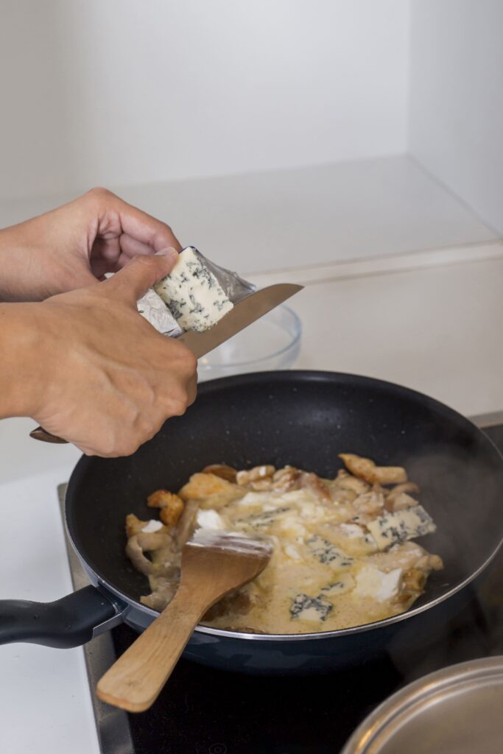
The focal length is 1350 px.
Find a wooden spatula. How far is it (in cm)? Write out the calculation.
Position in the image: (183, 615)
Opposite edges: (115, 704), (243, 537)
Size in the image = sqrt((243 - 115)^2 + (704 - 537)^2) = 210 px
Physical size ≈ 12.0 cm
Depth = focal length * physical size / size in the image = 1350 * 12.0 / 210 = 77.1 cm
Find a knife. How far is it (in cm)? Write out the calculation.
Position in the image: (217, 330)
Opposite edges: (34, 439), (301, 285)
Size in the image = sqrt((301 - 34)^2 + (439 - 285)^2) = 308 px
Physical size ≈ 20.3 cm
Depth = focal length * physical size / size in the image = 1350 * 20.3 / 308 = 89.0 cm
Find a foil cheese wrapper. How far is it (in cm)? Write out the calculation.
Position in the image: (166, 317)
Opposite edges: (146, 317), (239, 277)
Size in the image = sqrt((239 - 146)^2 + (317 - 277)^2) = 101 px
Physical size ≈ 6.5 cm
Depth = focal length * physical size / size in the image = 1350 * 6.5 / 101 = 86.9 cm
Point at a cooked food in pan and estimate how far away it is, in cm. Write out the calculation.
Position in the image: (309, 541)
Opposite edges: (128, 539), (440, 559)
Size in the image = sqrt((440 - 128)^2 + (559 - 539)^2) = 313 px
Physical size ≈ 21.3 cm
Depth = focal length * physical size / size in the image = 1350 * 21.3 / 313 = 91.9 cm
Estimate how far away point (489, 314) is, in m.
1.281
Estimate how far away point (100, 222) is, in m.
0.948
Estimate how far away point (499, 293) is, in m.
1.325
